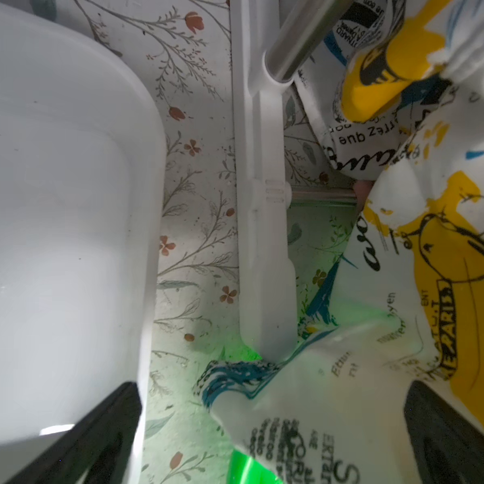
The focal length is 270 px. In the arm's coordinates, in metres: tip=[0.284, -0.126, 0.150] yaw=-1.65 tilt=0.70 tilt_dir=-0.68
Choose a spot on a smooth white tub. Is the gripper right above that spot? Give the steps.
Smooth white tub: at (10, 209)
Going straight down, the gripper lands at: (200, 325)
Gap right in the image ≈ -0.114 m
Gap up in the image ≈ 0.075 m
Image right, in the arm's axes = (cos(yaw), sin(yaw)) = (cos(-1.65), sin(-1.65)) = (-0.079, -0.997)
Image up, in the arm's axes = (-sin(yaw), cos(yaw)) = (0.997, -0.079)
Move = gap right * image right + gap up * image up = -0.114 * (-0.079, -0.997) + 0.075 * (0.997, -0.079) = (0.084, 0.108) m
New position = tip + move = (0.284, -0.126) + (0.084, 0.108) = (0.368, -0.018) m
Distance to move = sqrt(0.084^2 + 0.108^2) = 0.137 m
Lined up (within 0.02 m)? 0.137 >= 0.02, so no
